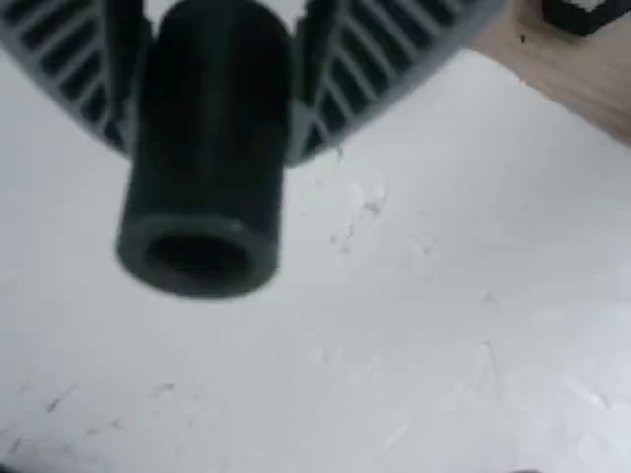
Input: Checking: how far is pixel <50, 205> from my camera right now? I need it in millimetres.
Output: 228
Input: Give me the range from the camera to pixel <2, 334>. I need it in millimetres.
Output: 232
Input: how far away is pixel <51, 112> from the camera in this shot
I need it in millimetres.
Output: 223
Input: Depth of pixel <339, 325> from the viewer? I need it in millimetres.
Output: 244
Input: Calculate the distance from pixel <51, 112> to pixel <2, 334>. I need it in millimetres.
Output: 118
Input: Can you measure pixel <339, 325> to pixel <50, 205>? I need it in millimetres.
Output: 162
